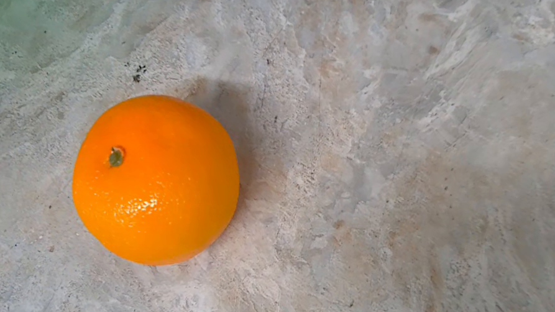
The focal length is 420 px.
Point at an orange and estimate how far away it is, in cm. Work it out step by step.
Location: (155, 189)
Edges: (78, 154), (235, 207)
Span in pixels = sqrt((235 - 78)^2 + (207 - 154)^2) = 166 px
Real span: about 7.5 cm
Depth = focal length * real span / span in pixels = 420 * 7.5 / 166 = 19.0 cm
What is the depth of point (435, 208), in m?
0.193
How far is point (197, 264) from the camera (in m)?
0.222
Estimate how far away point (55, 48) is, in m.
0.293
